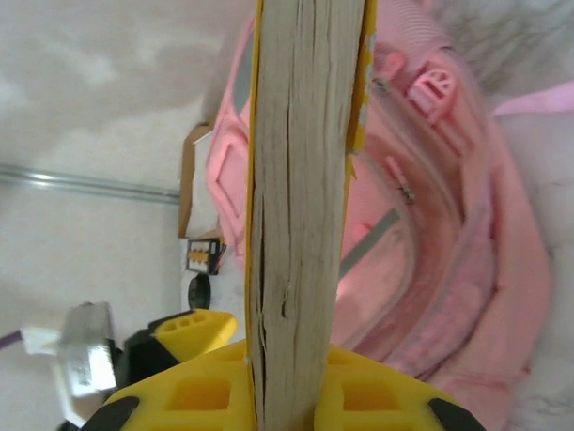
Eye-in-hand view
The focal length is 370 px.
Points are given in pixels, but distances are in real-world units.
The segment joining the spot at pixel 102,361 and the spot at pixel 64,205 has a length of 79.0 centimetres.
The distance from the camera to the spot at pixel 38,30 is 48.1 centimetres.
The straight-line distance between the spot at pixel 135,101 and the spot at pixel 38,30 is 18.0 centimetres.
